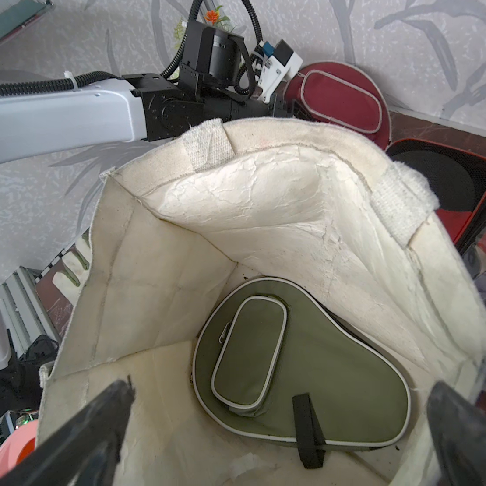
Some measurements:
Q: Along its longest axis, how long is the olive case in inches?
A: 10.4 in
Q: Which one's further back, the open canvas bag or the black box?
A: The black box
Q: Compute the depth of the olive case in camera coordinates. In inches, please.
A: 15.1 in
Q: Straight-line distance, the open canvas bag at column 138, row 256 to the black box at column 452, row 180 in inches?
A: 17.3 in
